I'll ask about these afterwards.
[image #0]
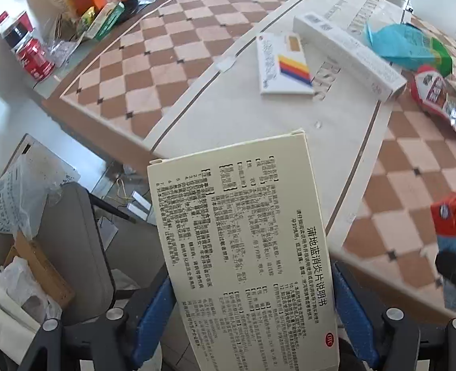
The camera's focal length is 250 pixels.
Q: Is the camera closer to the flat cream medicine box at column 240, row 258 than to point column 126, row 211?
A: Yes
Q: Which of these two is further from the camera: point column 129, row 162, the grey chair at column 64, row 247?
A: The grey chair at column 64, row 247
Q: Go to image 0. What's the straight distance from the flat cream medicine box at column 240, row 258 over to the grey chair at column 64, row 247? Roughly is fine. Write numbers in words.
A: Sixty-nine centimetres
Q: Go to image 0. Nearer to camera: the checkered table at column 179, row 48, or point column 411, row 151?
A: Point column 411, row 151
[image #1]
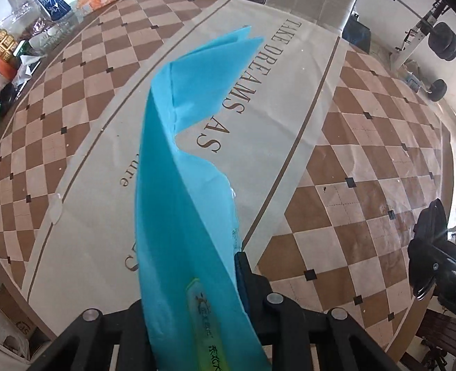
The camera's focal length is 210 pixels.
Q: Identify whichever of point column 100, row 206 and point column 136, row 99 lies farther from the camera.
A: Point column 136, row 99
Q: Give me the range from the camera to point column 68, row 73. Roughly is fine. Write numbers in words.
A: Twenty-eight centimetres
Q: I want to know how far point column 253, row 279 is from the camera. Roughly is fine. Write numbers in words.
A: Nine centimetres
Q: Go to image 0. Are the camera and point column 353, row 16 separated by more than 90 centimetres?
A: No
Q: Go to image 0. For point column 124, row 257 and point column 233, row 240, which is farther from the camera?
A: Point column 124, row 257
